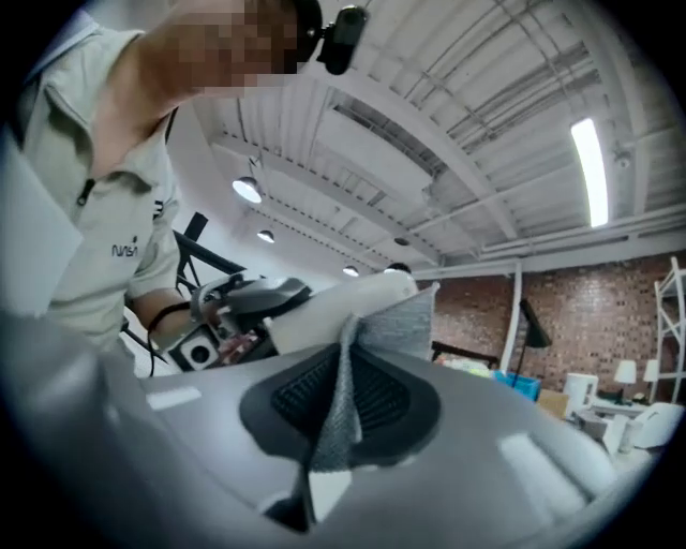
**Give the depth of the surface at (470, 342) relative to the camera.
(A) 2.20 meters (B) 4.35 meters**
(A)

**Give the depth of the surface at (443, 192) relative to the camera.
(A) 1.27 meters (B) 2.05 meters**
(B)

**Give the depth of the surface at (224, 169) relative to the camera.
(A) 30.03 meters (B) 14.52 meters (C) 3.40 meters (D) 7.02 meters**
(C)

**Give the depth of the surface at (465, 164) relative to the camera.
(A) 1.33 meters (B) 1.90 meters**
(A)

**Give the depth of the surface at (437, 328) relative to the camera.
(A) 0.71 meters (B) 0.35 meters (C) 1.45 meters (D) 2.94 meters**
(D)

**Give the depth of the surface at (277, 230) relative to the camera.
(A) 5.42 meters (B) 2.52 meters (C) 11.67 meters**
(A)

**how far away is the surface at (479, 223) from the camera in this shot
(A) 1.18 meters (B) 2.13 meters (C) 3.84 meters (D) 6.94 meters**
(B)

